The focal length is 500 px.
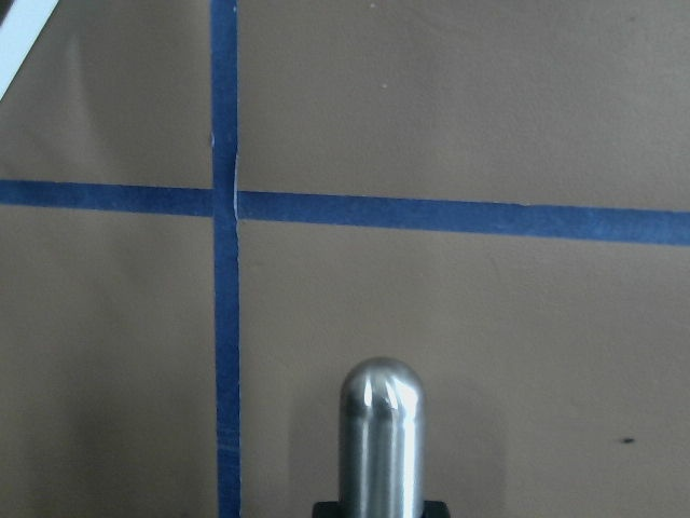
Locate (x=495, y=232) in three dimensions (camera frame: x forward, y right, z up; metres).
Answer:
(0.156, 0.047, 0.009)

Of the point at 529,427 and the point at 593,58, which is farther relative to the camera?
the point at 529,427

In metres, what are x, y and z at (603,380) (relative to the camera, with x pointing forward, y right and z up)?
(0.156, 0.080, -0.037)

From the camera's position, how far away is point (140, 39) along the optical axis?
171 mm

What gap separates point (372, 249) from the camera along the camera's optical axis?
165 mm

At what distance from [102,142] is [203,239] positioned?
5.1 cm

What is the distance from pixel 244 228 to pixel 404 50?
78 millimetres

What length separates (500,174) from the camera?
15.2cm

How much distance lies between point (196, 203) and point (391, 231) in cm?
7.0

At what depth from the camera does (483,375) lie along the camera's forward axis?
0.163 metres

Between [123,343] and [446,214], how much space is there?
0.131 metres

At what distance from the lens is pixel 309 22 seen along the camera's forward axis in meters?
0.158

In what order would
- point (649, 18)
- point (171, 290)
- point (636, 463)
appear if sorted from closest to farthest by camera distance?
point (649, 18)
point (636, 463)
point (171, 290)

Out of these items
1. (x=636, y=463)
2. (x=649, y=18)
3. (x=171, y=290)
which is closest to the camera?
(x=649, y=18)

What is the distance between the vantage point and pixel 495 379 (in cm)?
16.3

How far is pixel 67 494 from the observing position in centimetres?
21.3

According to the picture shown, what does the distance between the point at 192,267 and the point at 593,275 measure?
0.134 metres

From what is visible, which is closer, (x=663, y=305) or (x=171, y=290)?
(x=663, y=305)

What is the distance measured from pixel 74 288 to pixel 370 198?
121mm

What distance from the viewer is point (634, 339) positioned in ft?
0.497

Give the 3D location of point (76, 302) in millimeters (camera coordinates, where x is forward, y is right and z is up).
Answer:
(195, -105, -16)

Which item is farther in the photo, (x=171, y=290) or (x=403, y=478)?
(x=171, y=290)

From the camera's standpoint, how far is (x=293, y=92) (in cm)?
16.2
